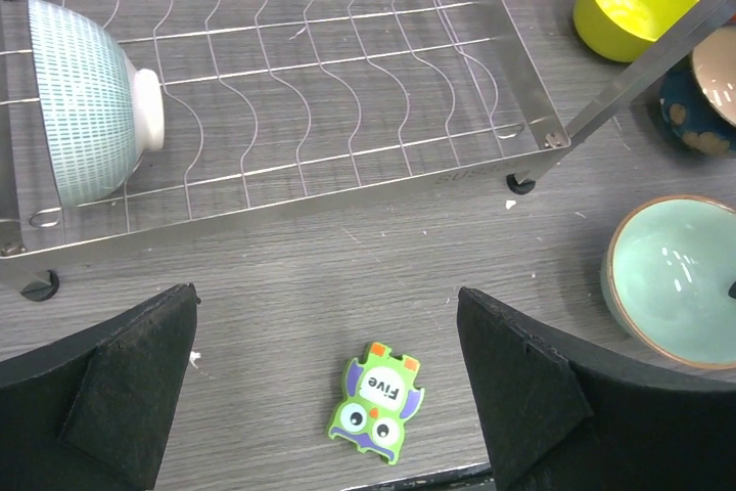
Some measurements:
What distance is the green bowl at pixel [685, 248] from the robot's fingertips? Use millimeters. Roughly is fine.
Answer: Approx. 342 mm.
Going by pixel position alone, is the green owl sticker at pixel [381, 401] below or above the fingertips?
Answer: Below.
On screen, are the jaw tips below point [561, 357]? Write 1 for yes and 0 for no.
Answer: 0.
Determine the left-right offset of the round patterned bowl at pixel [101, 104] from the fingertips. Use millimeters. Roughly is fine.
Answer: Left by 118 mm.
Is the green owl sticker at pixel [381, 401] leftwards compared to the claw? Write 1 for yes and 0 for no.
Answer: 0
